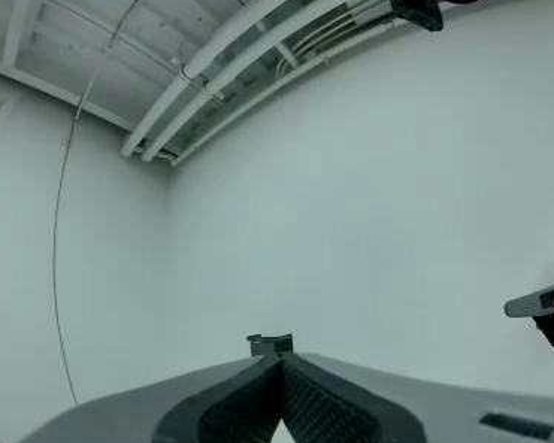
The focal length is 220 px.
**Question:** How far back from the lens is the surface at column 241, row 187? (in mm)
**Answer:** Around 1383 millimetres.

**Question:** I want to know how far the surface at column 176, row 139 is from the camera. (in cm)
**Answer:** Around 207.7 centimetres.

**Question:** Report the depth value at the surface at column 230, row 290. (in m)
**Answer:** Around 1.183 metres.

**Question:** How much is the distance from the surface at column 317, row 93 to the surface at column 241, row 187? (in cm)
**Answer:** Around 72.8 centimetres.

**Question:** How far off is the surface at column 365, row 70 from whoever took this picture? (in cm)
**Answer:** Around 109.0 centimetres.

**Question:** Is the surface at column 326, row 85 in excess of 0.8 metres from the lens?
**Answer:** Yes.

